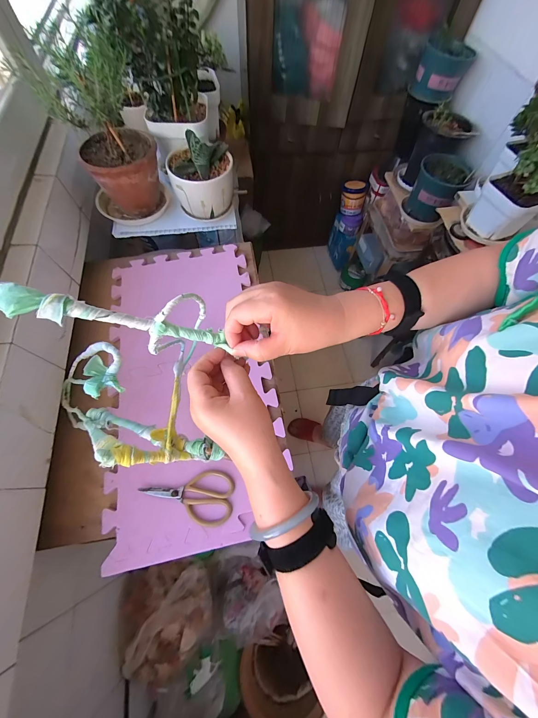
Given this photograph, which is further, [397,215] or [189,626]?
[397,215]

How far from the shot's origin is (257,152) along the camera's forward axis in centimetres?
129.3

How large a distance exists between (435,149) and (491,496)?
1320 millimetres

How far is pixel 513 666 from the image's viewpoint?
5.46 inches

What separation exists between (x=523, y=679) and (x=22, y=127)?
880 mm

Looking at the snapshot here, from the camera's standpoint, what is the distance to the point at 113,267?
0.64 meters

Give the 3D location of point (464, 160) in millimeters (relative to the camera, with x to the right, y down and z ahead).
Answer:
(749, -760, 1024)

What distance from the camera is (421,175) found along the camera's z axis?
0.97 metres

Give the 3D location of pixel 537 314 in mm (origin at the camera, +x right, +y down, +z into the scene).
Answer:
(199, -33, 199)

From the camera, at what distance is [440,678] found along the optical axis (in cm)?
19.2

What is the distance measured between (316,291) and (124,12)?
160.9 cm

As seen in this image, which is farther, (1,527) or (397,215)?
(397,215)

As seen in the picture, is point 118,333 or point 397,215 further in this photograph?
point 397,215

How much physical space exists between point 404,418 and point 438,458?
0.06 meters

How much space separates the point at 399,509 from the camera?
23.8cm

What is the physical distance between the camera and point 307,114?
3.712ft

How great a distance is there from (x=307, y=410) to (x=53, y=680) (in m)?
1.06

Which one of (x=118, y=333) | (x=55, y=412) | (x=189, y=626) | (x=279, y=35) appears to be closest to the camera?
(x=55, y=412)

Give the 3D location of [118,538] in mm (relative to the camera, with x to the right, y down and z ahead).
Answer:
(-229, 273, 408)

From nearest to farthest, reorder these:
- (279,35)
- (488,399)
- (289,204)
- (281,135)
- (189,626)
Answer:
(488,399) → (189,626) → (279,35) → (281,135) → (289,204)

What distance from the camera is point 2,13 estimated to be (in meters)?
0.53

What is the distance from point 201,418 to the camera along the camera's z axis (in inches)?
9.85

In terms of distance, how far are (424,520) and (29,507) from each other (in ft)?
1.66
